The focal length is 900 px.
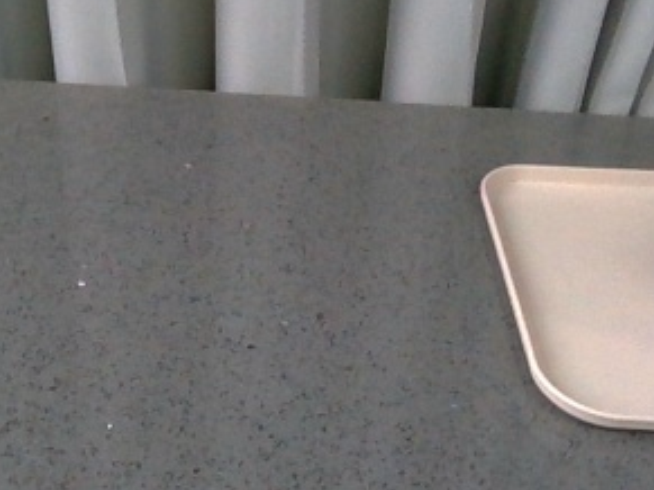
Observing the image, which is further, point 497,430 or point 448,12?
point 448,12

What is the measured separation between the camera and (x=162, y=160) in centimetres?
60.1

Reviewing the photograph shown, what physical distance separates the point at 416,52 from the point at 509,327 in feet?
0.87

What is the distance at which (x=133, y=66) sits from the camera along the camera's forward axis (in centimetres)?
68.2

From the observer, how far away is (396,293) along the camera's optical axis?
1.636ft

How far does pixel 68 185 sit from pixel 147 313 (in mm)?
144

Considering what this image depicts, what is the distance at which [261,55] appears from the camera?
0.67 metres

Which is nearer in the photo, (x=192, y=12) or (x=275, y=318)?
(x=275, y=318)

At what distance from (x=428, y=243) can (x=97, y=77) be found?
0.31m

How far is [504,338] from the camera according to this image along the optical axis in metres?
0.47

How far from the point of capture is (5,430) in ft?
1.29

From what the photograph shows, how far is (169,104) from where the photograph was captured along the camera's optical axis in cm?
67.2

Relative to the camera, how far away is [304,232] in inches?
21.35

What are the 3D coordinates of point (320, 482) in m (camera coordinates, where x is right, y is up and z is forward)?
(-0.004, -0.100, 0.388)

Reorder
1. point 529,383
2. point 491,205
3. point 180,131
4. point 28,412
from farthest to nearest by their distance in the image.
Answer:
point 180,131
point 491,205
point 529,383
point 28,412

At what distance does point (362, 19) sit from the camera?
680mm

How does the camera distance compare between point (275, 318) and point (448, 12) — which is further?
point (448, 12)

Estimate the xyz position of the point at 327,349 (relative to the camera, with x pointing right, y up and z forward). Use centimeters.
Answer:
(-0.1, -5.2, 45.8)

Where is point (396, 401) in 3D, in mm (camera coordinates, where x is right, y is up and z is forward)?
(32, -73, 432)

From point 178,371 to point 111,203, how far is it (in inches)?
6.32

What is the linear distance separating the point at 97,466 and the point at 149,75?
395mm

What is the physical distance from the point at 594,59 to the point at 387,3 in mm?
163

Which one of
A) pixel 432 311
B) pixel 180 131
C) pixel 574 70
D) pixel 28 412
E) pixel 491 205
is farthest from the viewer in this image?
pixel 574 70
